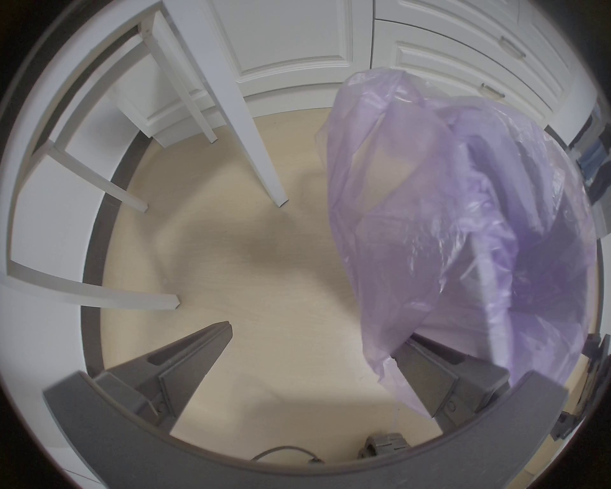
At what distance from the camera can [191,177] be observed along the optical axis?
411 millimetres

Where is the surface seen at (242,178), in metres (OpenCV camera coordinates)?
(-0.152, -0.164, 0.374)

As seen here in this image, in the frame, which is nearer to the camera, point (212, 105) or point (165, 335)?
point (165, 335)

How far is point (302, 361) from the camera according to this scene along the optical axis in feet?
0.810

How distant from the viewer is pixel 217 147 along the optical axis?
430 mm

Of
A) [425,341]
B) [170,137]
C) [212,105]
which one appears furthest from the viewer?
[170,137]

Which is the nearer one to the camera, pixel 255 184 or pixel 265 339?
pixel 265 339

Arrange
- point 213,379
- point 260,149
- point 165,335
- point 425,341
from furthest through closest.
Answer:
point 165,335 → point 213,379 → point 260,149 → point 425,341

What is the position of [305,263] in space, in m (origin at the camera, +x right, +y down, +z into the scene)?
(0.002, 0.032, 0.295)

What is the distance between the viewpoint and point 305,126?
397mm

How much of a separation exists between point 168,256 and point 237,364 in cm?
30.9

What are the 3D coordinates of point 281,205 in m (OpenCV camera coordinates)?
(-0.046, -0.082, 0.335)

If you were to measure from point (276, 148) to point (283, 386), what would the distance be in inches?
20.68

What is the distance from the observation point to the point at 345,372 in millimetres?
231

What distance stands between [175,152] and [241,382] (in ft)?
2.463

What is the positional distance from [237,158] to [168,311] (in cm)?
43.2

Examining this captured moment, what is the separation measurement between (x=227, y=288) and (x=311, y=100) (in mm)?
547

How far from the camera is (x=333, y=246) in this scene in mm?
296

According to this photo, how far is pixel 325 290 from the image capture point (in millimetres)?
276

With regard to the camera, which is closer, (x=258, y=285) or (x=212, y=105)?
(x=258, y=285)

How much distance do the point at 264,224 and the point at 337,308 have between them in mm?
211

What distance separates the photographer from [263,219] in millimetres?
331

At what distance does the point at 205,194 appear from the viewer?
1.245ft
